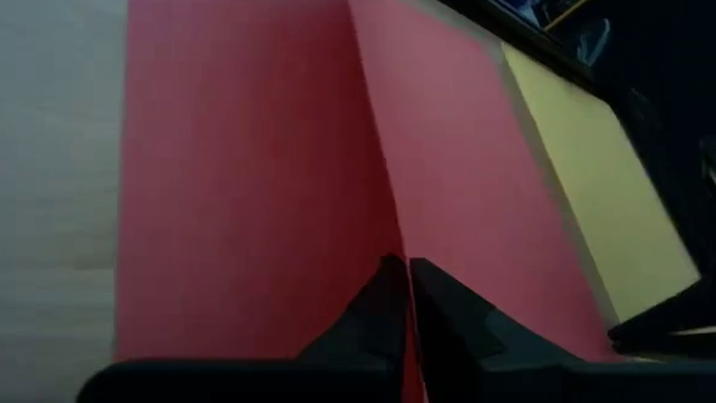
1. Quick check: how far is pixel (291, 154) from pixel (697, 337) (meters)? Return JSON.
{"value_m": 0.209}
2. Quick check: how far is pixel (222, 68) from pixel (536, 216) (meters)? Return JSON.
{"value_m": 0.197}
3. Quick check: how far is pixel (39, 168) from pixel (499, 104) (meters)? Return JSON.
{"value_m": 0.270}
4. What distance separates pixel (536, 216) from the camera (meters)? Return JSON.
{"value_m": 0.243}
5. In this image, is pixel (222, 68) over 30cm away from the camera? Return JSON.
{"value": false}
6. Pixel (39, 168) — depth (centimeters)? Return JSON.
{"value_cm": 10.2}
